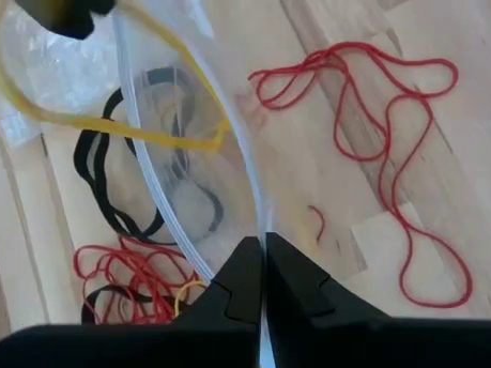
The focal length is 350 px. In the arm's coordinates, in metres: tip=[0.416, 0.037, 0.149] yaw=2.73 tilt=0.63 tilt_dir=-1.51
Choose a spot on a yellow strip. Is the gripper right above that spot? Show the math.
Yellow strip: at (82, 122)
Spot straight below the gripper: (307, 257)
Offset right in the picture ≈ -0.197 m
Offset up in the picture ≈ 0.122 m
Picture right, in the arm's axes = (cos(yaw), sin(yaw)) = (cos(2.73), sin(2.73)) = (-0.916, 0.400)
Picture up, in the arm's axes = (-sin(yaw), cos(yaw)) = (-0.400, -0.916)
Move = offset right · picture right + offset up · picture up = -0.197 · (-0.916, 0.400) + 0.122 · (-0.400, -0.916) = (0.132, -0.191) m
Target = tip + move = (0.416, 0.037) + (0.132, -0.191) = (0.548, -0.154) m
Length of the move = √(0.132² + (-0.191)²) = 0.232 m
Lined up (within 0.02 m)? 0.232 ≥ 0.02, so no
